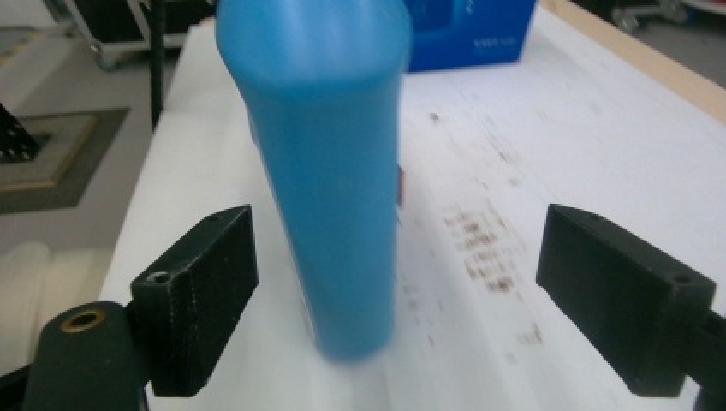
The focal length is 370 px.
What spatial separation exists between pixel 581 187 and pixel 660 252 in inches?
9.03

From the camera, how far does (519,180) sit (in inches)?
11.10

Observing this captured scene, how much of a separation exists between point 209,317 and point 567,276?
0.267ft

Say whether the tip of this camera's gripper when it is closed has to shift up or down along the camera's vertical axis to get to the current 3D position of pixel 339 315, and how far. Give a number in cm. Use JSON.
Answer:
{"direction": "down", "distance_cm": 3.6}

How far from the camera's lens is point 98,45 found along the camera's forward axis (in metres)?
1.715

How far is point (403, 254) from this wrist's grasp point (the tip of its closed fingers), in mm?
129

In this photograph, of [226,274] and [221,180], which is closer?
[226,274]

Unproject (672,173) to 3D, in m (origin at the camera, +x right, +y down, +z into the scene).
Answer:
(0.239, -0.025, 0.284)

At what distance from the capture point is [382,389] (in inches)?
7.15

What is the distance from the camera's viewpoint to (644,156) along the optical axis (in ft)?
0.978

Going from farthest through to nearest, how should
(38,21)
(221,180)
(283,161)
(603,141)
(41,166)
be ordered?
(38,21) > (41,166) > (603,141) > (221,180) > (283,161)

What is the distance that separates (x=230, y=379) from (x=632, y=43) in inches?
22.95

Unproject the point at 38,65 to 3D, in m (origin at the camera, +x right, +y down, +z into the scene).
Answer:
(-1.669, -0.726, 1.908)

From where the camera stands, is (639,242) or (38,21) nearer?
(639,242)

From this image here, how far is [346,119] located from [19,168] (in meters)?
1.733

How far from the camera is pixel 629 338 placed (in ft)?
0.234

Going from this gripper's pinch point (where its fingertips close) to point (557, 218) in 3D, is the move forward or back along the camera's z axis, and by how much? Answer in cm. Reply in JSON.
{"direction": "back", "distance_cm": 2.1}

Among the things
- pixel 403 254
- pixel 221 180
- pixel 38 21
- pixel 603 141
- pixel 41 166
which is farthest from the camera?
pixel 38 21

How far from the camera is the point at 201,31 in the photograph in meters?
0.502

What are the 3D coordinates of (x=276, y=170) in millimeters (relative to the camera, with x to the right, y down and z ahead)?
(-23, -10, 102)

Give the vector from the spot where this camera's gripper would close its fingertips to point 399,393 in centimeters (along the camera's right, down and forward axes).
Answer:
(1.0, 8.3, 6.8)

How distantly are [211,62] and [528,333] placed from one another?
1.410 ft

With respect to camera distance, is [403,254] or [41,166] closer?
[403,254]

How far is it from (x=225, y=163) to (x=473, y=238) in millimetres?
204

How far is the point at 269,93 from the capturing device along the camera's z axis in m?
0.083

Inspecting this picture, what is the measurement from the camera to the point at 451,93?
37.3 centimetres

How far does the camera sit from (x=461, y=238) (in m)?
0.245
